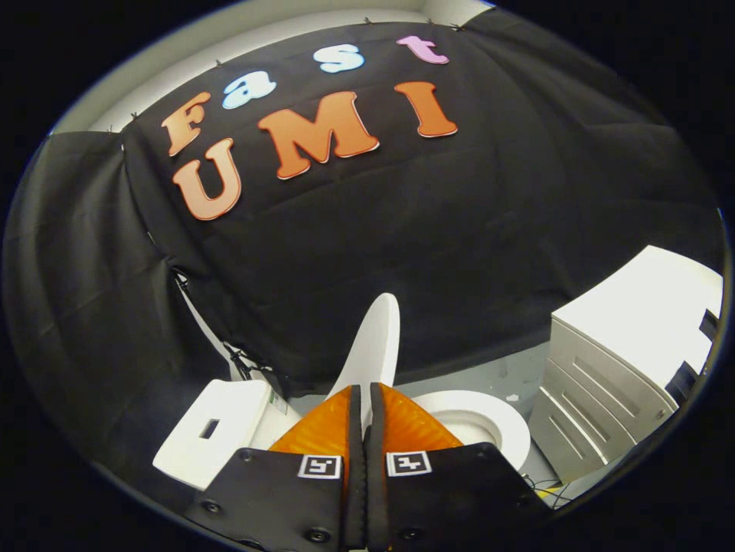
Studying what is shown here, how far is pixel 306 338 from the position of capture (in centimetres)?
119.6

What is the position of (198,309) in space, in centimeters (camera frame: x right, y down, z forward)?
(-91.7, 19.7, 113.1)

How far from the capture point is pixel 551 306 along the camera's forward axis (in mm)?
1006

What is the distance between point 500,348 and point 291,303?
107.9cm

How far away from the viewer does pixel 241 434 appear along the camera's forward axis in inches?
12.79

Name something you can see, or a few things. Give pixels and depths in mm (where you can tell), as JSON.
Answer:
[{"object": "open seat", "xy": [481, 425], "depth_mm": 418}, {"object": "tank", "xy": [216, 429]}, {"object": "toilet lid", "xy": [374, 336]}]

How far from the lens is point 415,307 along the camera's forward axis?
1066 millimetres

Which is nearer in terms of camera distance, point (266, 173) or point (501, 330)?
point (266, 173)

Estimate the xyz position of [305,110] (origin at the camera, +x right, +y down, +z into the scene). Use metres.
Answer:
(-0.236, -0.733, 0.741)

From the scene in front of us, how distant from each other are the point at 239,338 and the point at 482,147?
1.616 metres

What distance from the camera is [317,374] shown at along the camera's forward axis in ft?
4.314

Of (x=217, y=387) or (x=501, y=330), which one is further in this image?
(x=501, y=330)

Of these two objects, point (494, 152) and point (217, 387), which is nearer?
point (217, 387)

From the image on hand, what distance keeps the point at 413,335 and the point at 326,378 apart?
0.606m

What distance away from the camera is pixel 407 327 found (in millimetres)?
1114

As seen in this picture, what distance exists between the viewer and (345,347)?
119.4 centimetres

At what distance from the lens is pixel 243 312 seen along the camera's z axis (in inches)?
47.35

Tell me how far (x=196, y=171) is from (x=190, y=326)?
86.8 centimetres
